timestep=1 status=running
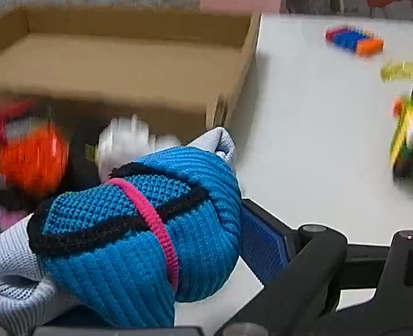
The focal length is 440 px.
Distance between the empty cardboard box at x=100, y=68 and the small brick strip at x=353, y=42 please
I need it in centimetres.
About 29.4 cm.
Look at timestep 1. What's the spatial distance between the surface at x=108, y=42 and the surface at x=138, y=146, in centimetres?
The distance is about 32.6 cm.
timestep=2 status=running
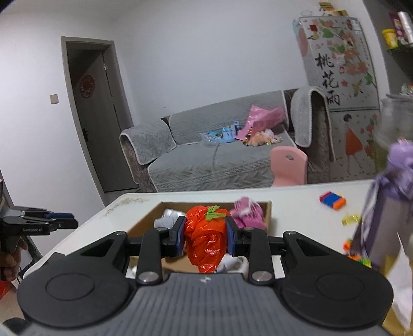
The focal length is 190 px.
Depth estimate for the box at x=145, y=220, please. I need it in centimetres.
Depth: 49.2 cm.
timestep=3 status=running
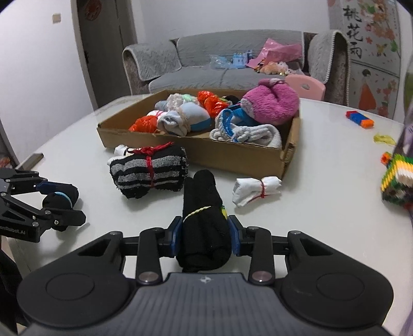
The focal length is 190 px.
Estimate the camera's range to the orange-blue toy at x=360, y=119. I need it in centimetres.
About 30.3 cm from the camera.
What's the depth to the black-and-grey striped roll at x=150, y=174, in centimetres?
Approximately 19.5 cm.
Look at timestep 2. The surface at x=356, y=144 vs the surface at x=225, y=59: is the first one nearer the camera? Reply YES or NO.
YES.
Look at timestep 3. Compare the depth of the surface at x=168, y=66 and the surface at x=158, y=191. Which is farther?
The surface at x=168, y=66 is further.
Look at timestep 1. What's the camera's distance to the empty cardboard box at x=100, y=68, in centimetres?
Somewhere near 45.4 cm.
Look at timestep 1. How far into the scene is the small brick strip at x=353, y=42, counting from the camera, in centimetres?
Approximately 49.0 cm.
